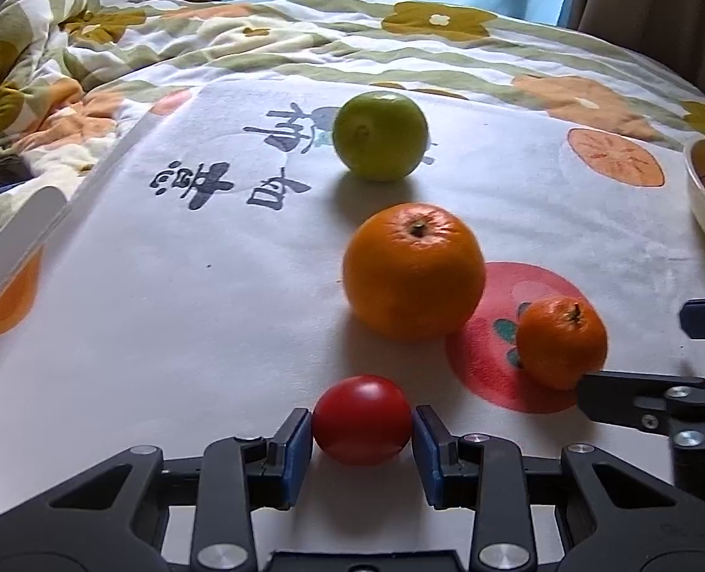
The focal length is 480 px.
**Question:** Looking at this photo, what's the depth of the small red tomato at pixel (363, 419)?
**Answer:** 13.5 centimeters.

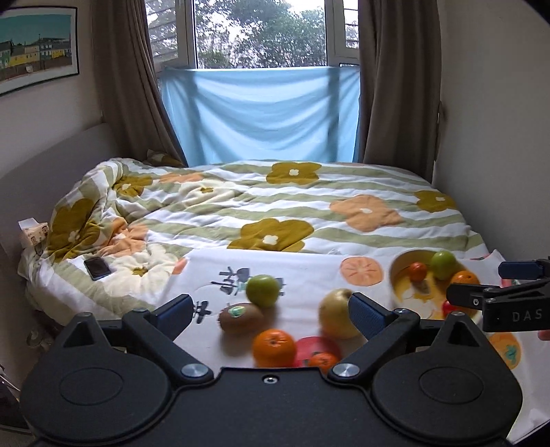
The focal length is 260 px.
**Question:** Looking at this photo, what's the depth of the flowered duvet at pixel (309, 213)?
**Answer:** 94.1 centimeters.

